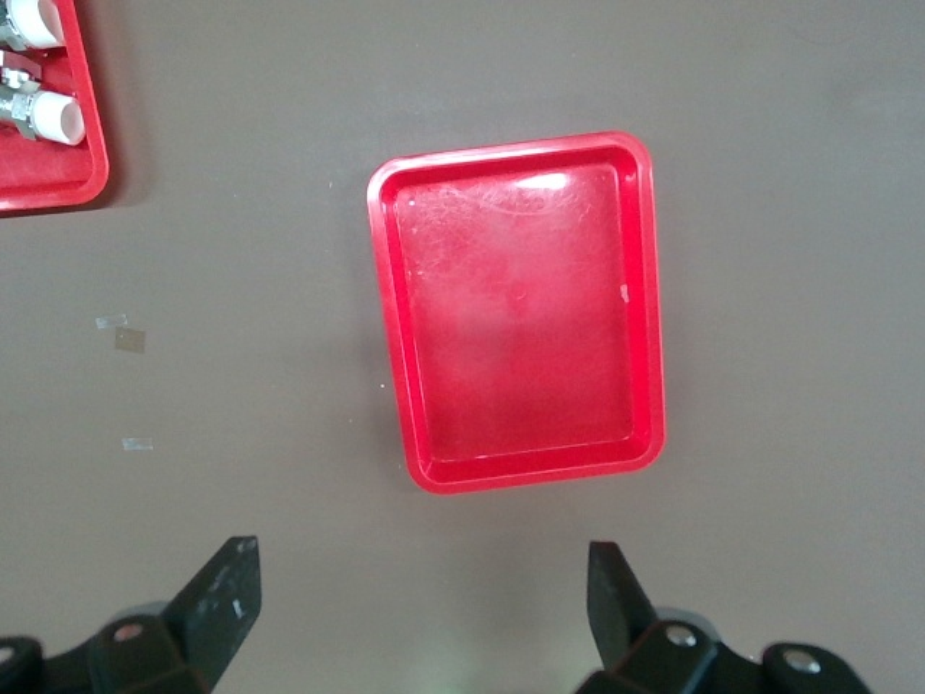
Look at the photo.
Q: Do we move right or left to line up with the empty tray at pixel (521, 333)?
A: right
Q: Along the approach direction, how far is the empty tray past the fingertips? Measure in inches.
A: 16.1
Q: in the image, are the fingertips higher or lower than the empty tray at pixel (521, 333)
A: lower
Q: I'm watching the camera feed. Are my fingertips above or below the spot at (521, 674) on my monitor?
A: above
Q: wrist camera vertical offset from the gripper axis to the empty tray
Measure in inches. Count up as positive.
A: +1.1
